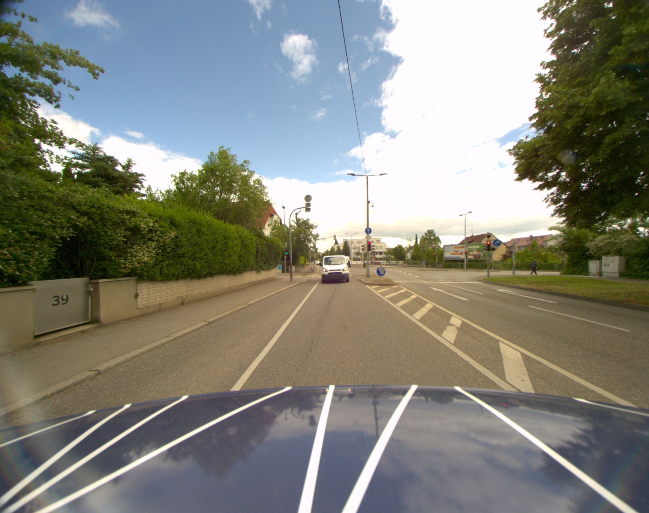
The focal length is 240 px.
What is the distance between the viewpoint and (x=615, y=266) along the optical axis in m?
15.2

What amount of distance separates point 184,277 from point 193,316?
1.61 meters

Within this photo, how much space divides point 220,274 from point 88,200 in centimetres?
574

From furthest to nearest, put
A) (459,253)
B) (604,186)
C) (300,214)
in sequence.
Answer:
1. (459,253)
2. (300,214)
3. (604,186)

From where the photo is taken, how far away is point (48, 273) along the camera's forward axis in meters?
5.54

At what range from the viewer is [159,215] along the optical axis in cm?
747

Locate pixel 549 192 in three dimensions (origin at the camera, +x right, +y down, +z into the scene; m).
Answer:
(10.36, -2.95, 10.99)

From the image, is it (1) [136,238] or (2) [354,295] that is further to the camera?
(2) [354,295]

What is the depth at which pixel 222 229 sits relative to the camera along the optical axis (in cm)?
1069

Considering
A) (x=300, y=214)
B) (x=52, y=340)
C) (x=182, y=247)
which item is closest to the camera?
(x=52, y=340)

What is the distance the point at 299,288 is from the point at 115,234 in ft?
34.3

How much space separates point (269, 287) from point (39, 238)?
36.8 ft

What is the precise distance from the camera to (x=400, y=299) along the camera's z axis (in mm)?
9056

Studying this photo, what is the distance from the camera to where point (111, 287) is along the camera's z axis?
6.00 meters

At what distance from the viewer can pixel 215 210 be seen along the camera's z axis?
14.0 metres

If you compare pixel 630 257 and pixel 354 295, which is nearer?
pixel 354 295

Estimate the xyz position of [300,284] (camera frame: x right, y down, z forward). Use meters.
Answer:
(-1.71, 2.05, 17.44)

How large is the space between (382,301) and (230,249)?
277 inches

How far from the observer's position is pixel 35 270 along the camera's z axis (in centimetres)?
445

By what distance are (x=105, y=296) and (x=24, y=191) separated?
2595 mm

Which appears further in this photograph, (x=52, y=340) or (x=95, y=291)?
(x=95, y=291)

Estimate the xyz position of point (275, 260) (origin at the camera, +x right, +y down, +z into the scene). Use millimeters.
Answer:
(-3911, 362, 19873)

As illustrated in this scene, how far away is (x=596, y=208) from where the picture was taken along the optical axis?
33.4 ft
